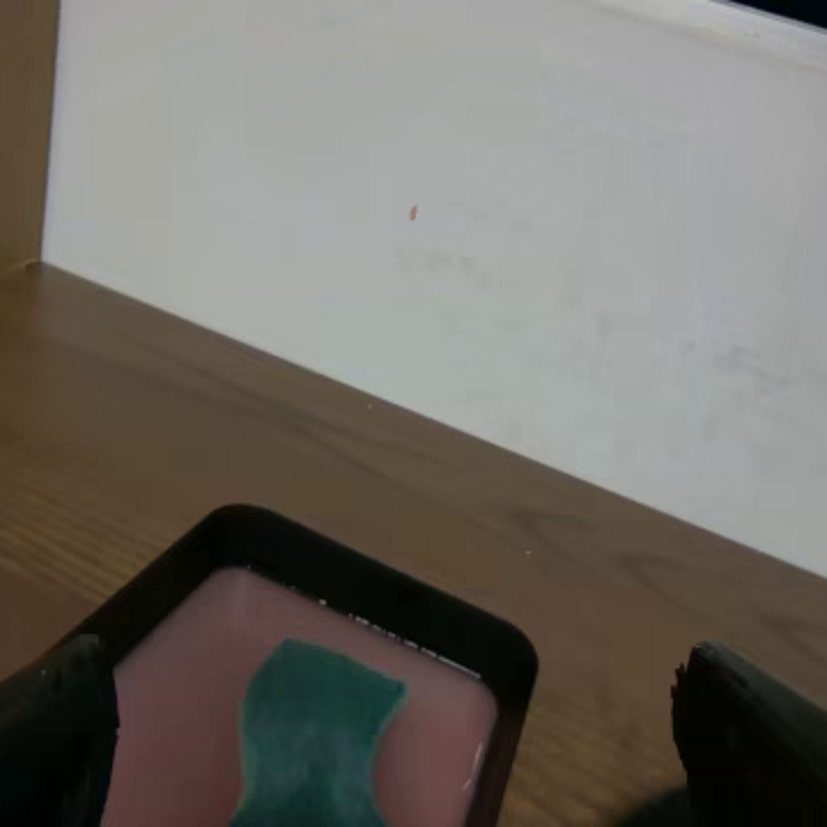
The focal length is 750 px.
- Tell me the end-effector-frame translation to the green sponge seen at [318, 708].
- You'd move 34 mm to the left, 180 mm down and 160 mm forward.
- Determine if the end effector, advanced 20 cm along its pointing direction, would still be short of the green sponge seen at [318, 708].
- no
